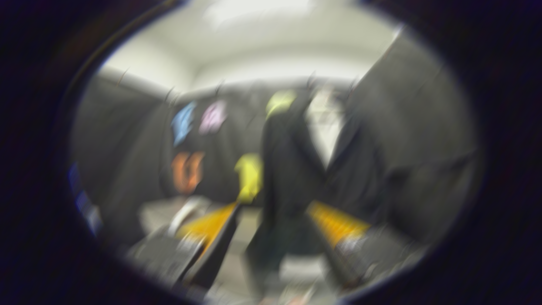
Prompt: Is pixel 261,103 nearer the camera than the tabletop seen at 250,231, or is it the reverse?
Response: the tabletop seen at 250,231

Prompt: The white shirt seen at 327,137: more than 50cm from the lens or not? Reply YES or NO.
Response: NO

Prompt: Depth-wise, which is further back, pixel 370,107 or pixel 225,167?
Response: pixel 225,167

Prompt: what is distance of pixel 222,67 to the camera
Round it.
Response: about 135cm

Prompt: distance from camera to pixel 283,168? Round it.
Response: about 42cm

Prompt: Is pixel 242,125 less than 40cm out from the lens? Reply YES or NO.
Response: NO

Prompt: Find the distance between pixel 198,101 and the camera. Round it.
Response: about 104cm

